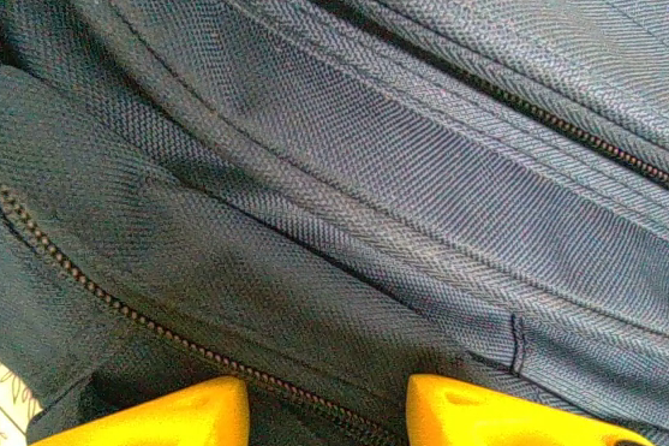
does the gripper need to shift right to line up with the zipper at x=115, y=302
no
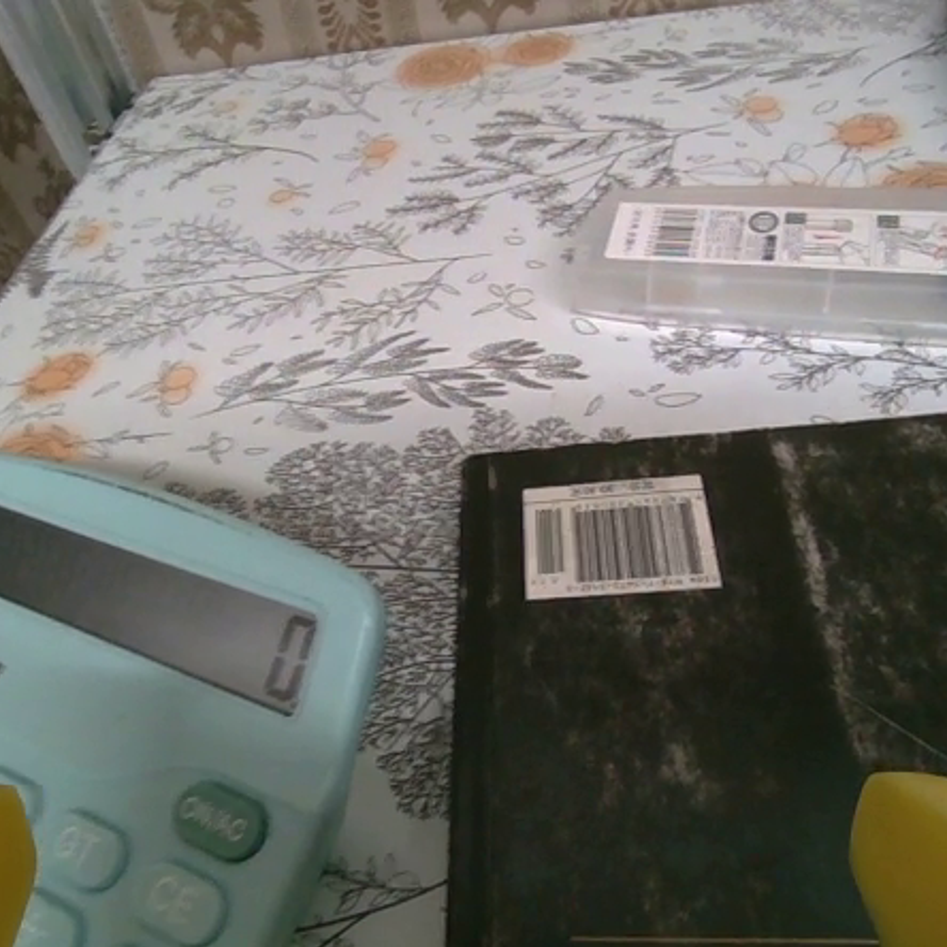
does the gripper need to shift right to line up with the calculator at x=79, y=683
no
